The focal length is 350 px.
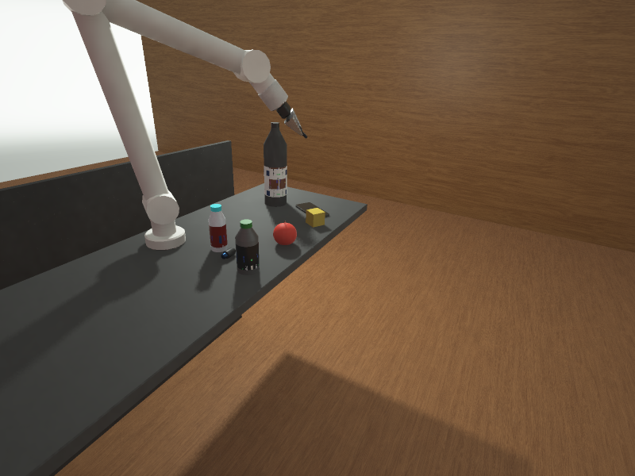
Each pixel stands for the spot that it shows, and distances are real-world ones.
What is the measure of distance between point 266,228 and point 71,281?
56.2cm

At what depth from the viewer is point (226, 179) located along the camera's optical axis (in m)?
1.729

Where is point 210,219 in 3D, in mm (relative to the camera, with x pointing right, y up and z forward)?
(-301, 53, 994)

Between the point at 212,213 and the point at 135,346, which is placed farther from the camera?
the point at 212,213

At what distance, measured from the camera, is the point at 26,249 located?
1038mm

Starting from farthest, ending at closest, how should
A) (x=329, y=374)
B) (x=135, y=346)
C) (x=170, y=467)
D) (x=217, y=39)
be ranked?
1. (x=329, y=374)
2. (x=170, y=467)
3. (x=217, y=39)
4. (x=135, y=346)

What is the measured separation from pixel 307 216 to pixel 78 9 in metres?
0.792

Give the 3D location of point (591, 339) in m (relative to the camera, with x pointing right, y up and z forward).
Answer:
(1.645, -0.607, 2.115)

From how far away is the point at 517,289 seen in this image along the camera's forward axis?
256.6 centimetres

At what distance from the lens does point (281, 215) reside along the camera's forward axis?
130.7 cm

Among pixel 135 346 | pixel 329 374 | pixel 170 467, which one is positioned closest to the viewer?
pixel 135 346

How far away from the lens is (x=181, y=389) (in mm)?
1663

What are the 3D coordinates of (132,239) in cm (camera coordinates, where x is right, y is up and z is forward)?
(-56.9, -0.4, 108.3)

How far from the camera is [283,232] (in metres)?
1.051

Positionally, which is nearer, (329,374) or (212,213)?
(212,213)

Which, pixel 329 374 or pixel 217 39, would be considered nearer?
pixel 217 39

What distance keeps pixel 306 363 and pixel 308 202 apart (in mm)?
903

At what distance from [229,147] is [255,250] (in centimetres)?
94.8

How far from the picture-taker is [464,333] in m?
2.109

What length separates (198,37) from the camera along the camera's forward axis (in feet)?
2.942

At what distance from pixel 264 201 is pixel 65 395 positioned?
3.117 ft

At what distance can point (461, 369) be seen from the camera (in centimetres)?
185.3

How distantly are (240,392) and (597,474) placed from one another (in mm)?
1504
